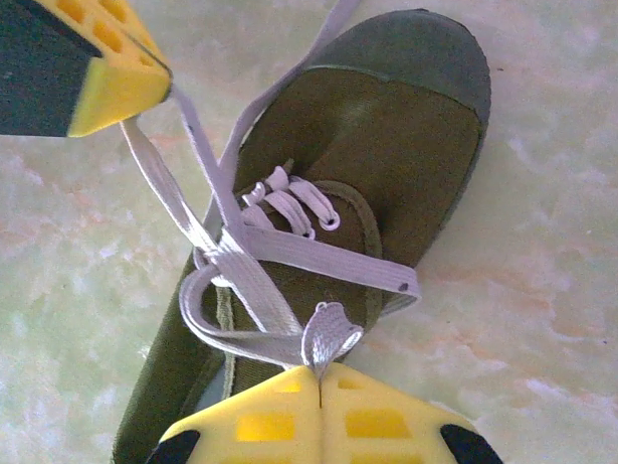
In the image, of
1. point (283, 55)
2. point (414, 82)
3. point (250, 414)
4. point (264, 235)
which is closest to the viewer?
point (250, 414)

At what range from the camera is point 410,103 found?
0.527ft

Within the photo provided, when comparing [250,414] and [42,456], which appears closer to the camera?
[250,414]

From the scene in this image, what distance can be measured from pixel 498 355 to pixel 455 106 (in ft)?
0.36

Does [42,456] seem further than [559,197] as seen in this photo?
Yes

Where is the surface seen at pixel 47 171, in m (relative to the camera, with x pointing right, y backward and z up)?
(-0.175, -0.261, 0.041)

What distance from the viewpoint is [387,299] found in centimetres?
15.5

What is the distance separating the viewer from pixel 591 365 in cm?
16.4

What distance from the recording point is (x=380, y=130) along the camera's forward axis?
16.0 cm

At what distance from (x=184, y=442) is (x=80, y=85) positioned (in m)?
0.10

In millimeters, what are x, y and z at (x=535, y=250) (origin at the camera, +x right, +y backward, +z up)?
(103, -177, -8)

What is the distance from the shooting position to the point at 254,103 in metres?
0.20

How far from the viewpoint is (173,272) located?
8.83 inches

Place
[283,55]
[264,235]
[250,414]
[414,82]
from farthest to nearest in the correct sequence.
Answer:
[283,55], [414,82], [264,235], [250,414]

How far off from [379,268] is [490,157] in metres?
0.09

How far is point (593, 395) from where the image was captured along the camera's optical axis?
162 mm

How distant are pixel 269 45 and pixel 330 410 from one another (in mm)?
216

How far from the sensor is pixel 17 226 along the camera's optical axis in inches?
10.28

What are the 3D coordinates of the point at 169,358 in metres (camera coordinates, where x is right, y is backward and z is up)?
(-0.060, -0.167, -0.054)

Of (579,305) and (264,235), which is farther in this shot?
(579,305)

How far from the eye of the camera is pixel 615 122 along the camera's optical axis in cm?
17.6

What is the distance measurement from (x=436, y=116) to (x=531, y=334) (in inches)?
4.13

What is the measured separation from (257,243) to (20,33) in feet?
0.28
